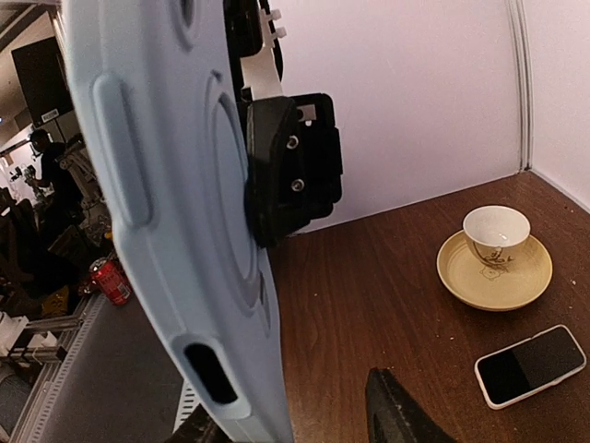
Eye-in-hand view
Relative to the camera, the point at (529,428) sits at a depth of 23.3 centimeters.
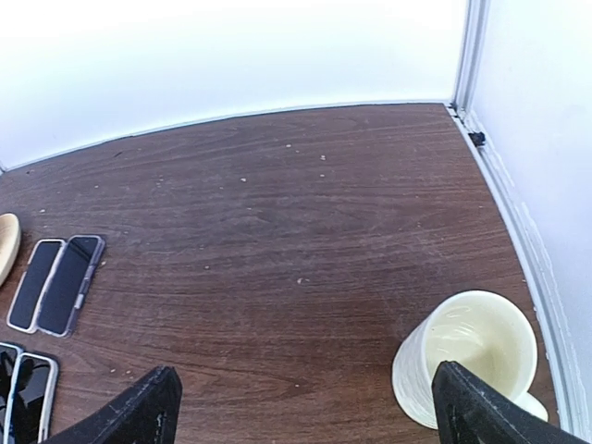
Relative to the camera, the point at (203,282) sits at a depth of 32.9 centimeters.
